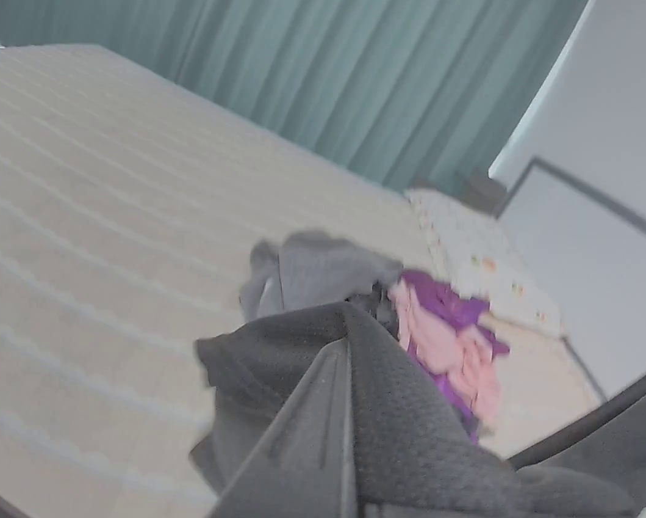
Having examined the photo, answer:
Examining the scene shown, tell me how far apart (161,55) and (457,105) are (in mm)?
1553

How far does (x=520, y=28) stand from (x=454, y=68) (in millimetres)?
422

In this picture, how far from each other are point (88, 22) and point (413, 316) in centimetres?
208.6

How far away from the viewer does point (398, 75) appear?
51.13 inches

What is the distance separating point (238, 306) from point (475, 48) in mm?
1552

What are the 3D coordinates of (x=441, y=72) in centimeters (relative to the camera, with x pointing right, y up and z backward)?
(56.4, 87.9, -126.8)

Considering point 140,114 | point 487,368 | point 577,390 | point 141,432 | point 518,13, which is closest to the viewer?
point 141,432

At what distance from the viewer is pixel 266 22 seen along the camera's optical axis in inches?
47.11

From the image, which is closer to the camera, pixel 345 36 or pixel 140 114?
pixel 140 114

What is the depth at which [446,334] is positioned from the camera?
0.50m

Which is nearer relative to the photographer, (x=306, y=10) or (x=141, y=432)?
(x=141, y=432)

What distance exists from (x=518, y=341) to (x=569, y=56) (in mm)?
1455

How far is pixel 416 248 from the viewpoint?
92.5 centimetres

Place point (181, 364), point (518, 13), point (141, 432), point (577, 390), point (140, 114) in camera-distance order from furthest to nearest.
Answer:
point (518, 13), point (140, 114), point (577, 390), point (181, 364), point (141, 432)

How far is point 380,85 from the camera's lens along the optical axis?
1331 millimetres

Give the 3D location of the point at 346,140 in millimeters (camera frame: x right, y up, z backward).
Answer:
(113, 590, -1498)

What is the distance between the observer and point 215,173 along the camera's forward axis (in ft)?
2.35

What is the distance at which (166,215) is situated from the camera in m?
0.53

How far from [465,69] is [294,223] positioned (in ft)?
4.11

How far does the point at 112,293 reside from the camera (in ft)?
1.21

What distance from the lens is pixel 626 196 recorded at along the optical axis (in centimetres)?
71.7

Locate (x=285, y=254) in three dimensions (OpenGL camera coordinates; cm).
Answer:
(-5.6, 0.6, -47.2)

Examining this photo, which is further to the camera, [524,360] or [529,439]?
[524,360]
